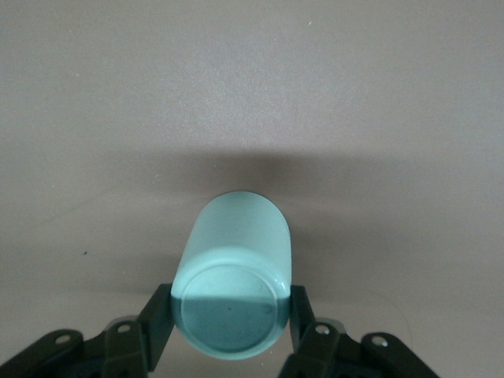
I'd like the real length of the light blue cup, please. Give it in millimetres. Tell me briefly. 100 millimetres, roughly.
